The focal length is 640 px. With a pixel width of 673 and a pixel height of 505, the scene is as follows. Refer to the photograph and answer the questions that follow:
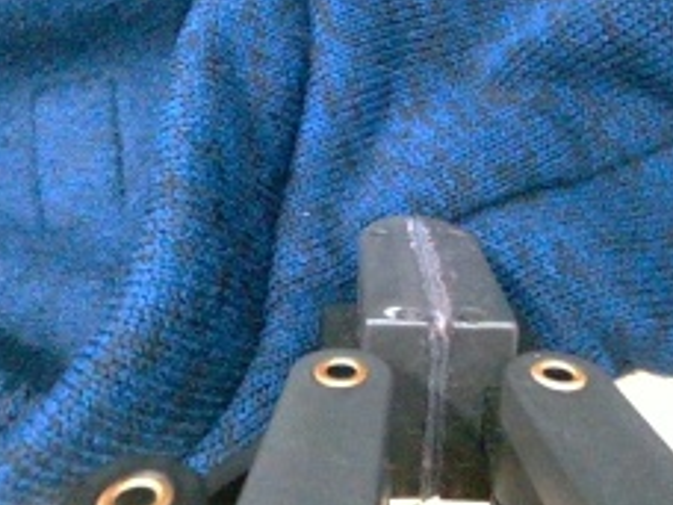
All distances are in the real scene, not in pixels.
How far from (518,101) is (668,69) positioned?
0.090 feet

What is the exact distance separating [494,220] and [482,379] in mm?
38

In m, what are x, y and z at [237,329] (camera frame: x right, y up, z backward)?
(-0.016, -0.012, -0.103)

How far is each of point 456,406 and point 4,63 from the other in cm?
12.8

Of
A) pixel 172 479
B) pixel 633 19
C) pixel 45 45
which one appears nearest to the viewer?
pixel 172 479

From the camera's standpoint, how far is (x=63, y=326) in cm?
10.1

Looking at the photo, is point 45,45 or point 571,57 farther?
point 45,45

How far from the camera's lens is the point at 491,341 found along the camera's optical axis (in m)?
0.075

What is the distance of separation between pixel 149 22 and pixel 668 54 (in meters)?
0.109

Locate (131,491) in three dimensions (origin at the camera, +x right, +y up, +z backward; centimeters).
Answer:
(-1.9, -2.2, -6.0)

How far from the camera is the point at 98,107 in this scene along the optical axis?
4.97 inches

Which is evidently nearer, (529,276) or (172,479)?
(172,479)

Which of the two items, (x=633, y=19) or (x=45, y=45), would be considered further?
(x=45, y=45)

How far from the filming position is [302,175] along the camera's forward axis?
11.2 cm

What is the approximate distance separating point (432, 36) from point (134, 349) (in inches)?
3.05

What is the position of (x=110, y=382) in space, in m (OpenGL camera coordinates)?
(-0.032, -0.019, -0.093)

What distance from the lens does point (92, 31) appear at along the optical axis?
14.2 centimetres

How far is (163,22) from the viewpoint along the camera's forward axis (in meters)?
0.146

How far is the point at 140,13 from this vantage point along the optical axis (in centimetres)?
14.5

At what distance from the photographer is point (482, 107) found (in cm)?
11.4

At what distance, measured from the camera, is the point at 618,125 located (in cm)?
11.3

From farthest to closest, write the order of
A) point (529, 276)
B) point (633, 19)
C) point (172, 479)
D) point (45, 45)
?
point (45, 45) > point (633, 19) > point (529, 276) > point (172, 479)

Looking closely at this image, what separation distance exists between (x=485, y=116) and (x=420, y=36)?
2.1cm
